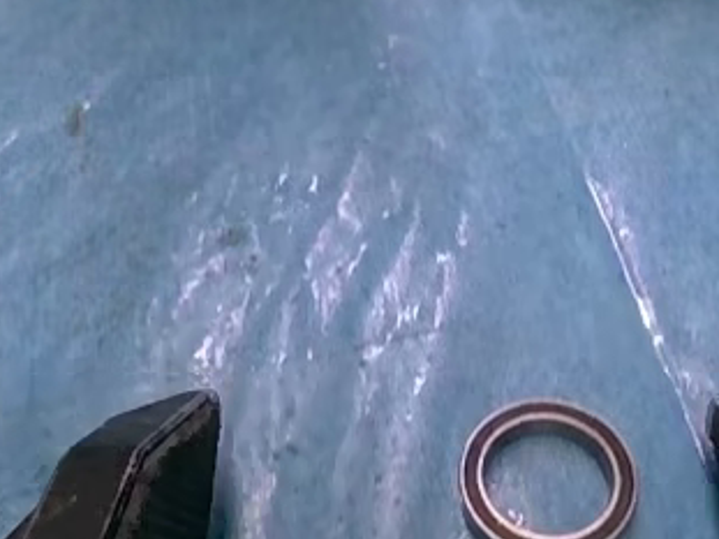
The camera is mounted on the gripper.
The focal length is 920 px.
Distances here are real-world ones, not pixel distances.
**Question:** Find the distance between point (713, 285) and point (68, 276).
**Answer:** 0.089 m.

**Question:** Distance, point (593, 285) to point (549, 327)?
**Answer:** 0.009 m.

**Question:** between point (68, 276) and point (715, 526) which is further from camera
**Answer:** Point (68, 276).

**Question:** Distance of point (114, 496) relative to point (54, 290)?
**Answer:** 0.060 m.

